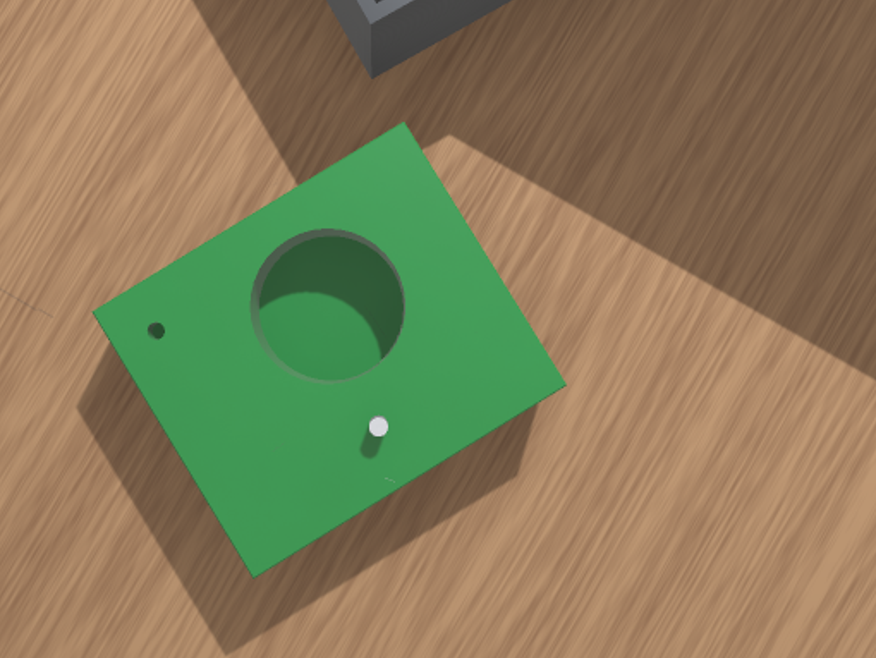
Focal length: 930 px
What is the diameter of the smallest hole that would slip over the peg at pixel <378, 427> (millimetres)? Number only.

6

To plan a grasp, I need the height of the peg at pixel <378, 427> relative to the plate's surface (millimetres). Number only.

8

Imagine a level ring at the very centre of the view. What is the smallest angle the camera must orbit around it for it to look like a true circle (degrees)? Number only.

4

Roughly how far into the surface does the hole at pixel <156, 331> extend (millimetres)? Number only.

7

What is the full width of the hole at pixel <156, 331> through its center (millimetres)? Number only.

5

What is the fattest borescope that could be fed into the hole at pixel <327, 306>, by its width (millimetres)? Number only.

48

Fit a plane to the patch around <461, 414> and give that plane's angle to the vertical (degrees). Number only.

90

